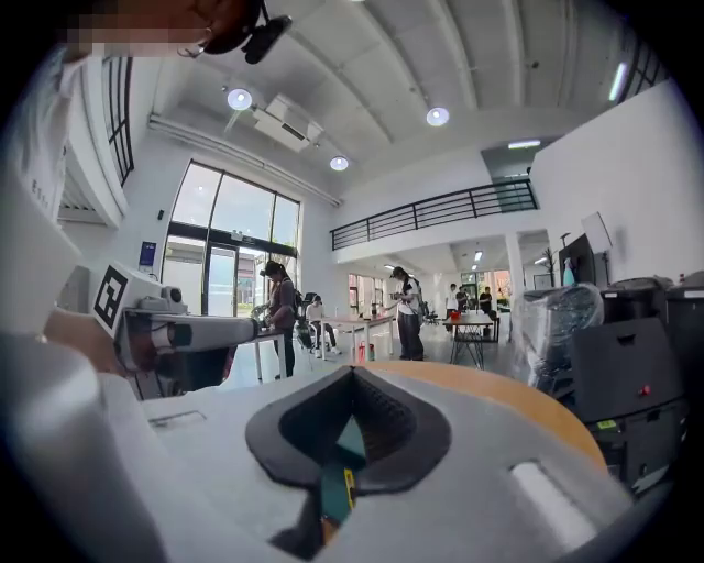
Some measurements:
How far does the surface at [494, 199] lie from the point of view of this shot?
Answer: 9.9 feet
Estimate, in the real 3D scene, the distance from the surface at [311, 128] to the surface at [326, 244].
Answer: 11.3 feet
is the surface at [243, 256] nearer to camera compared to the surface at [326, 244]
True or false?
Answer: true
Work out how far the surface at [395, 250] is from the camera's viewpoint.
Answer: 14.4 feet
